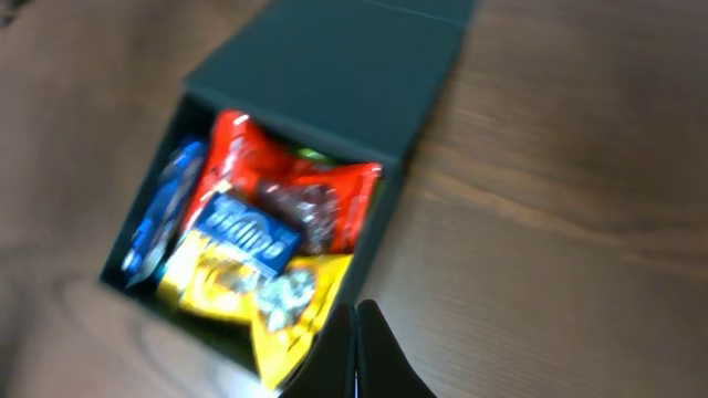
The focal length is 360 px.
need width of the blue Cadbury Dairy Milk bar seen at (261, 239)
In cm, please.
4 cm
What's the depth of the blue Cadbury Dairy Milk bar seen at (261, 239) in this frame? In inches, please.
11 in
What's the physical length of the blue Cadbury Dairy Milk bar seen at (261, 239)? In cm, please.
8 cm
